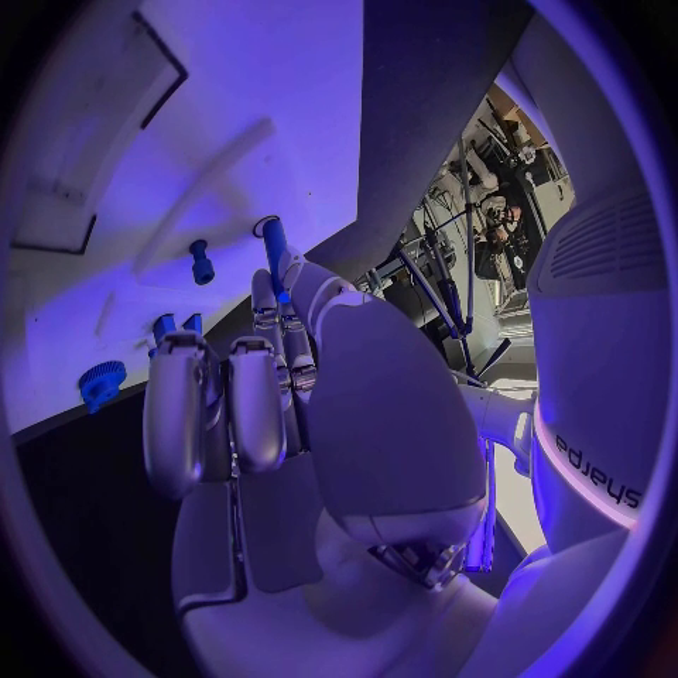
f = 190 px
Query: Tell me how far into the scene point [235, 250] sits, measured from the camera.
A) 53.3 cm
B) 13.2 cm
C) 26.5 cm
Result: B)
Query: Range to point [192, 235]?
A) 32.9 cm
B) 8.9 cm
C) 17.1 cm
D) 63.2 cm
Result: B)
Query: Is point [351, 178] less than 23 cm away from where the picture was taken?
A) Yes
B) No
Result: A)
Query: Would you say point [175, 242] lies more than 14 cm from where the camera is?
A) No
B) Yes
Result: A)
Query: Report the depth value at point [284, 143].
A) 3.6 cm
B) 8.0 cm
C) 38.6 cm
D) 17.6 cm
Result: B)
